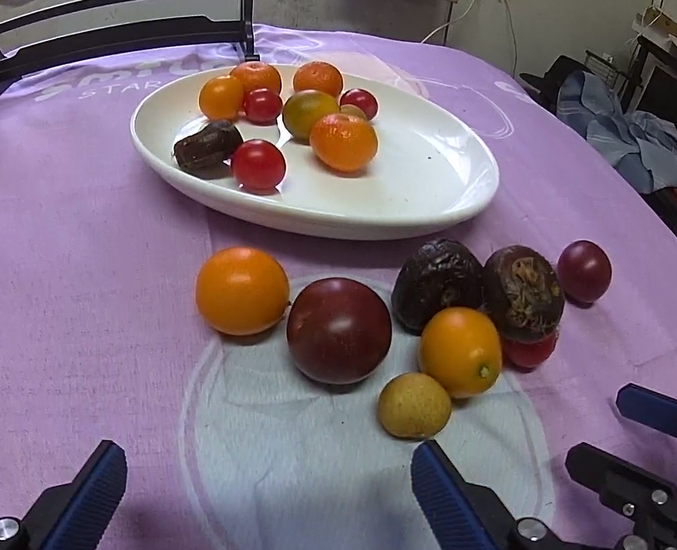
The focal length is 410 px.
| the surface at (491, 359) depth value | 0.147 m |
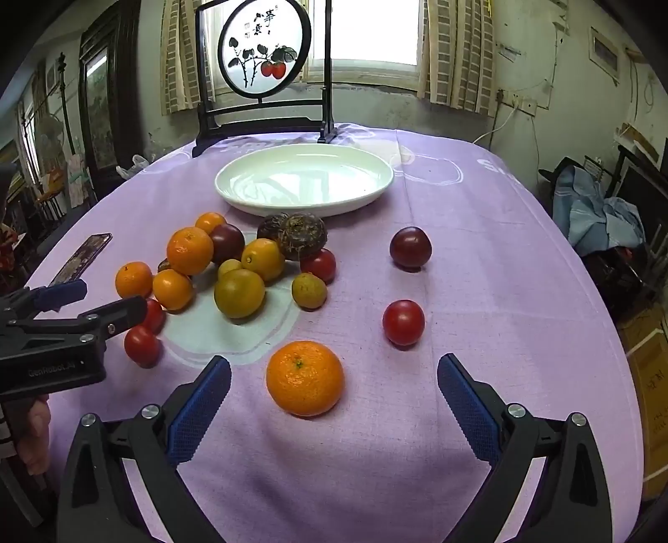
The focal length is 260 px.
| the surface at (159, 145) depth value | 1.186 m |
